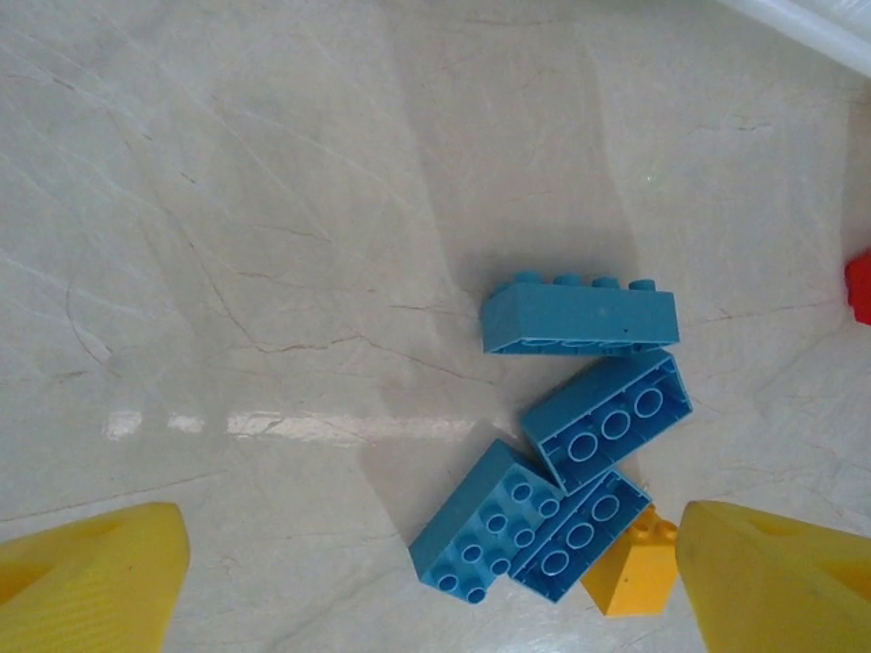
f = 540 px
- If a level laser beam moves upward across the image from its bottom, which of the blue lego at (561, 319) or the orange lego at (630, 581) does it cross first?
= the orange lego
- Rotating the image by a half turn, which half holds the orange lego at (630, 581), left or right?
= left
